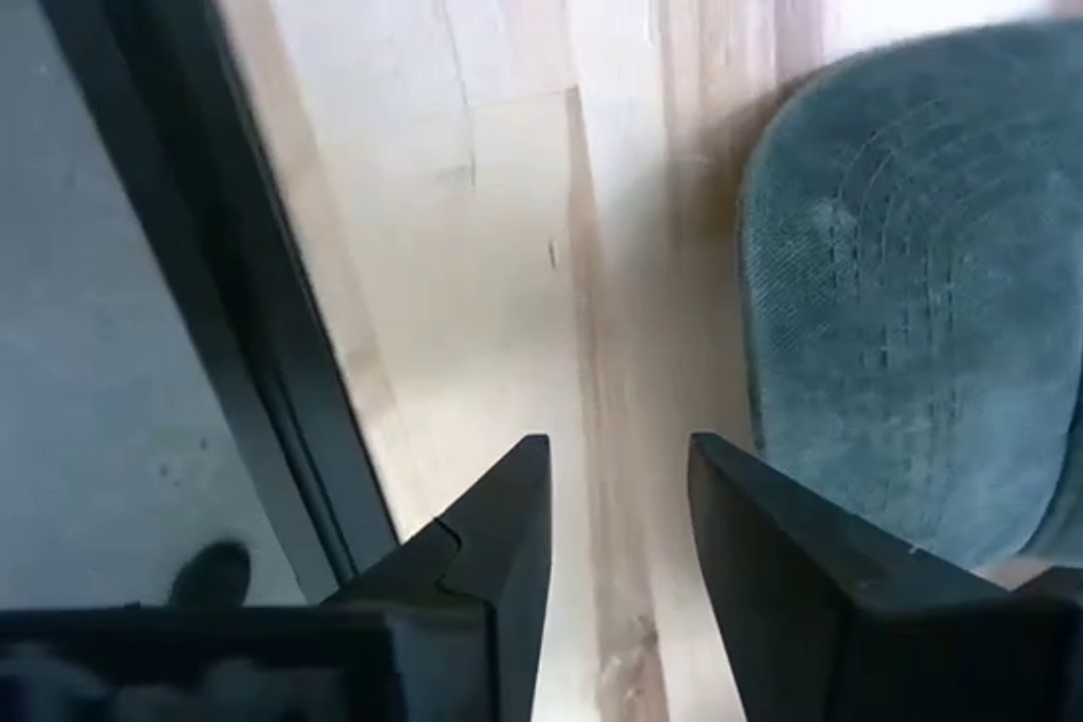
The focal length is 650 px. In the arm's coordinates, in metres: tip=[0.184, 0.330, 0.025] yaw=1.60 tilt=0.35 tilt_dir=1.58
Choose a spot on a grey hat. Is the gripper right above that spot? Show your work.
Grey hat: at (981, 189)
Going straight down, the gripper lands at: (574, 404)
Error right in the picture ≈ 0.072 m
Error up in the picture ≈ 0.043 m
Picture right, in the arm's axes = (cos(yaw), sin(yaw)) = (cos(1.60), sin(1.60)) = (-0.029, 1.000)
Picture up, in the arm's axes = (-sin(yaw), cos(yaw)) = (-1.000, -0.029)
Move = error right · picture right + error up · picture up = 0.072 · (-0.029, 1.000) + 0.043 · (-1.000, -0.029) = (-0.045, 0.071) m
New position = tip + move = (0.184, 0.330) + (-0.045, 0.071) = (0.139, 0.401) m
Distance to move = √((-0.045)² + 0.071²) = 0.084 m
Lined up (within 0.02 m)? 0.084 ≥ 0.02, so no
